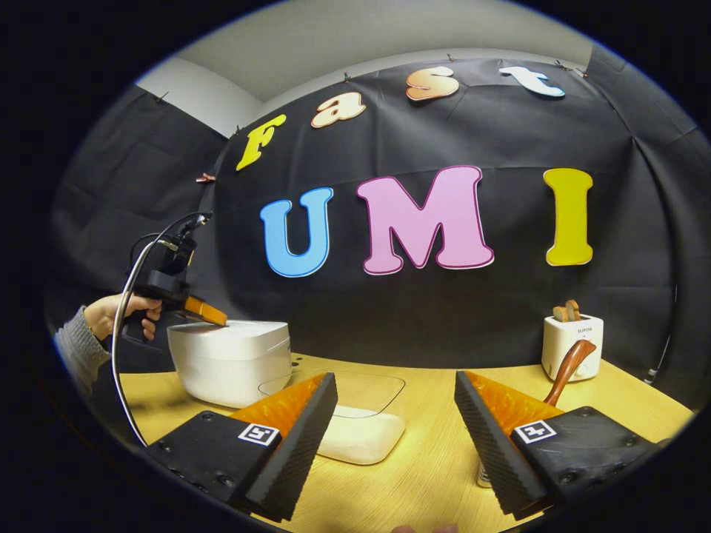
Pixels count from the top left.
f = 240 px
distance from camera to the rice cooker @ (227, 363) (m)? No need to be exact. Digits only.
0.37
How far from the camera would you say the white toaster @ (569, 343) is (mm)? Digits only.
322
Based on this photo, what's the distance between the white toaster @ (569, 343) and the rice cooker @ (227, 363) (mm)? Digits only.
701
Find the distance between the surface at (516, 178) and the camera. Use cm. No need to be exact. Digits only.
49
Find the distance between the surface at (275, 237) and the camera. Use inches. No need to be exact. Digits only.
33
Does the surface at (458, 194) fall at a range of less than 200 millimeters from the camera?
No
